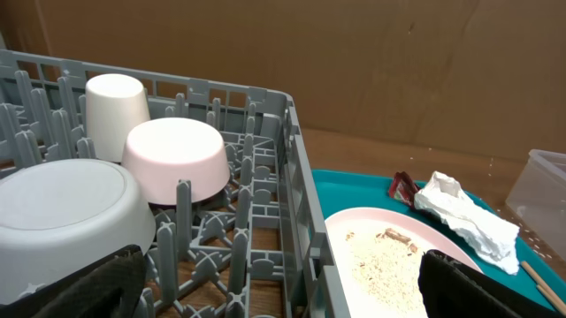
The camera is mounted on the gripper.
how far in front of the tool tip is the plate at (x=358, y=219), along the approach
A: 13.9 in
B: 8.3 in

B

What forward advance puts the fingertips level with the napkin at (x=486, y=230)?
A: 8.5 in
B: 3.0 in
C: 14.3 in
D: 5.1 in

A

Determine the axial distance between the fingertips and the bowl at (x=173, y=148).
A: 1.7 in
B: 4.5 in
C: 7.4 in
D: 2.7 in

C

tcp to the teal tray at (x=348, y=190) along the approach axis, how far
A: 12.0 in
B: 5.9 in

A

Looking at the gripper, is the plate at (x=358, y=219) off to its left or its right?
A: left
B: right

B

